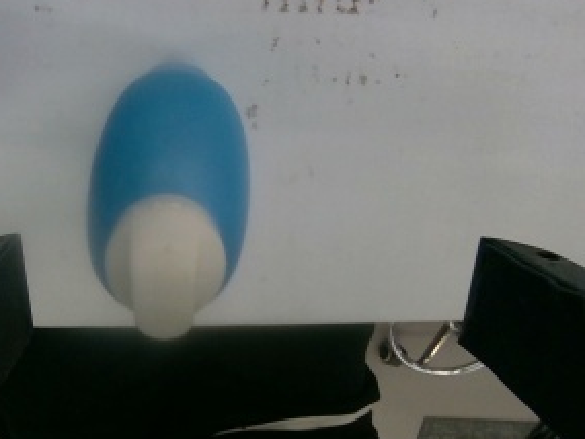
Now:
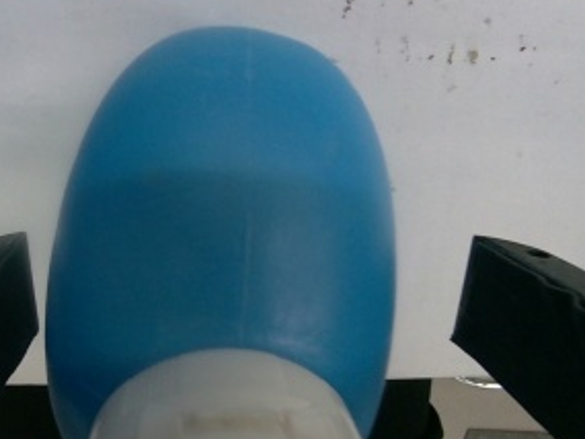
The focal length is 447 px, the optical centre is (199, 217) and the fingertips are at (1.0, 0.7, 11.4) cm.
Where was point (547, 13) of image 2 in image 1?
[411, 51]
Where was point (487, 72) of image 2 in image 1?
[374, 91]
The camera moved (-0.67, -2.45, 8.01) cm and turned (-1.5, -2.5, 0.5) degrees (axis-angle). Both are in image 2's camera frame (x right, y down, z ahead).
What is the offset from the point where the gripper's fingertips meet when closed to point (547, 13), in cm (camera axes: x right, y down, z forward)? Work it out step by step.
In image 1: (411, 51)
Lens distortion: small
With the camera's turn undone = (411, 51) rotated by (1.5, 2.5, -0.5) degrees = (436, 32)
Parallax in x = 436 - 547 = -111 px
Pixels from centre = 436 - 199 = 237 px
Depth = (focal length * move right - pixels from centre * move ahead) / parallax = (447 * (-0.67) - 237 * 8.01) / (-111) = (-299.49 - 1898.37) / (-111) = -2197.86 / (-111) = 19.8 cm
Right of the camera: about 15.6 cm
Down from the camera: about -9.2 cm
From the fingertips = (right, down, depth) - fingertips = (15.6, -9.2, 19.8) - (1.0, 0.7, 11.4) = (14.6, -9.9, 8.4) cm
Between the fingers? no
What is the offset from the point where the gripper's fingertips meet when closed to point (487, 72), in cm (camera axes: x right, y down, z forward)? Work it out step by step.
In image 1: (374, 91)
Lens distortion: small
With the camera's turn undone = (374, 91) rotated by (1.5, 2.5, -0.5) degrees = (397, 74)
Parallax in x = 397 - 487 = -90 px
Pixels from centre = 397 - 199 = 198 px
Depth = (focal length * move right - pixels from centre * move ahead) / parallax = (447 * (-0.67) - 198 * 8.01) / (-90) = (-299.49 - 1585.98) / (-90) = -1885.47 / (-90) = 20.9 cm
Right of the camera: about 13.6 cm
Down from the camera: about -6.9 cm
From the fingertips = (right, down, depth) - fingertips = (13.6, -6.9, 20.9) - (1.0, 0.7, 11.4) = (12.6, -7.6, 9.5) cm
Between the fingers? no
